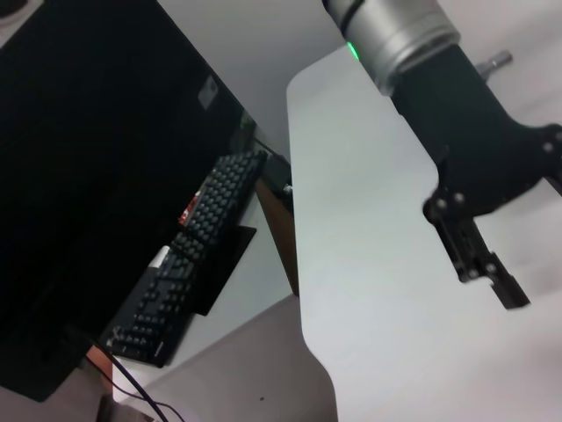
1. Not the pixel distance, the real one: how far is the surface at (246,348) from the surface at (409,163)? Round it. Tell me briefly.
Close to 44 centimeters.
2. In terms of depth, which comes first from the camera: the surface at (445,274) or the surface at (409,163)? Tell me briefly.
The closer one is the surface at (445,274).
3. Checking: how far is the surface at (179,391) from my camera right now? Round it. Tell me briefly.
Looks like 85 centimeters.
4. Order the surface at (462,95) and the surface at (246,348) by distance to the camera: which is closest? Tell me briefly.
The surface at (462,95) is the nearer one.
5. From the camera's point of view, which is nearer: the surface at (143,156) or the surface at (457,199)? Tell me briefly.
Going with the surface at (457,199).
